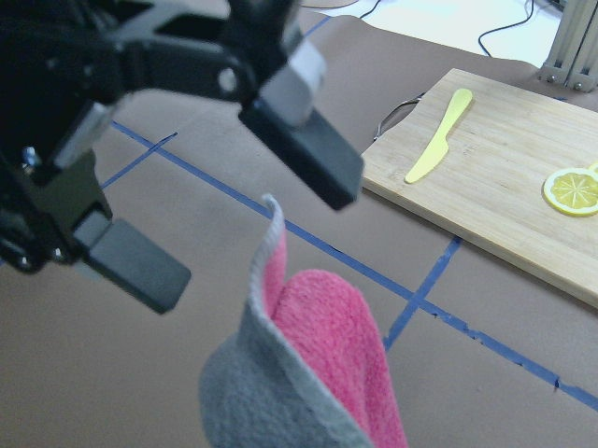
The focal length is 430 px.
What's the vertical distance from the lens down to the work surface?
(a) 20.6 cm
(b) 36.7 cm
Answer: (b) 36.7 cm
